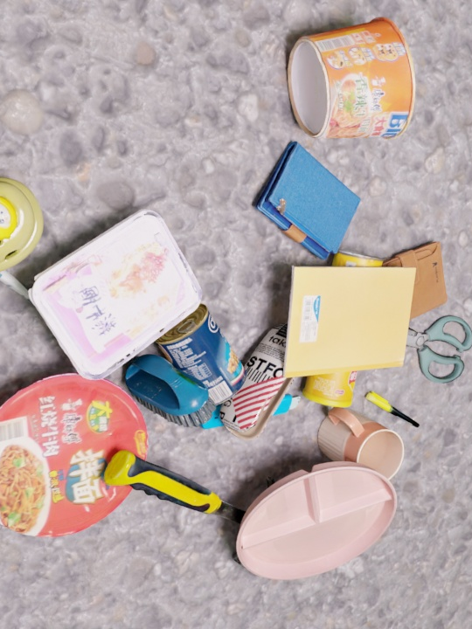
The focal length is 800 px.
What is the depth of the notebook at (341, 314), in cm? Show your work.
Edges: (288, 321), (410, 321)
Physical size across the view ~ 16.2 cm
Apparent size = 410 - 288 = 122 px
Distance = focal length * physical size / apparent size = 800 * 16.2 / 122 = 106.2 cm
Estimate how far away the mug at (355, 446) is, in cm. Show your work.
Edges: (319, 426), (403, 460)
Physical size across the view ~ 12.9 cm
Apparent size = sqrt((403 - 319)**2 + (460 - 426)**2) = 91 px
Distance = focal length * physical size / apparent size = 800 * 12.9 / 91 = 113.4 cm
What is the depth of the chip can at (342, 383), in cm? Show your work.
Edges: (359, 253), (324, 405)
Physical size across the view ~ 21.7 cm
Apparent size = sqrt((359 - 324)**2 + (405 - 253)**2) = 156 px
Distance = focal length * physical size / apparent size = 800 * 21.7 / 156 = 111.3 cm
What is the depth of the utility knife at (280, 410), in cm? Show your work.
Edges: (202, 423), (299, 401)
Physical size across the view ~ 13.5 cm
Apparent size = sqrt((299 - 202)**2 + (423 - 401)**2) = 99 px
Distance = focal length * physical size / apparent size = 800 * 13.5 / 99 = 109.1 cm
